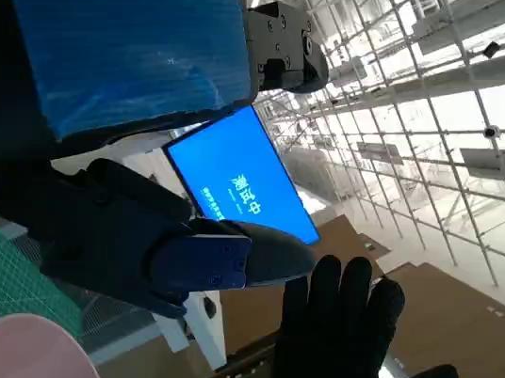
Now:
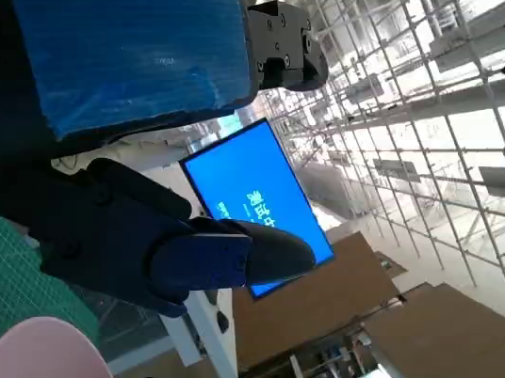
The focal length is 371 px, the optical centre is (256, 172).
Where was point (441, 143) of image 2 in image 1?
[423, 125]
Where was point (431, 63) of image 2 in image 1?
[413, 45]
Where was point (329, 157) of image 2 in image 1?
[313, 141]
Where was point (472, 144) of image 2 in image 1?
[454, 126]
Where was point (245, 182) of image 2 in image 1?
[229, 167]
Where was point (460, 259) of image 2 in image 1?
[441, 238]
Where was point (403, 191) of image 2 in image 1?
[386, 173]
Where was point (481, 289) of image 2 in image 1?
[461, 267]
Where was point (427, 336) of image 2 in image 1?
[410, 314]
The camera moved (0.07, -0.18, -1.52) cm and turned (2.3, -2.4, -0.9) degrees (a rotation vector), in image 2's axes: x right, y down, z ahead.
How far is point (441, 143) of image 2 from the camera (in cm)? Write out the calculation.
In image 1: (423, 125)
Lens distortion: small
Without the rotation = (423, 125) rotated by (-2.3, 2.4, 0.9) degrees = (442, 142)
Shift in x = 442 - 441 = 1 px, too small to triangulate
Depth ~ 374.1 cm
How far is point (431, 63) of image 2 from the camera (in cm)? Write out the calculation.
In image 1: (413, 45)
Lens distortion: small
Without the rotation = (413, 45) rotated by (-2.3, 2.4, 0.9) degrees = (431, 62)
Shift in y = 62 - 63 = -1 px, too small to triangulate
Depth ~ 334.3 cm
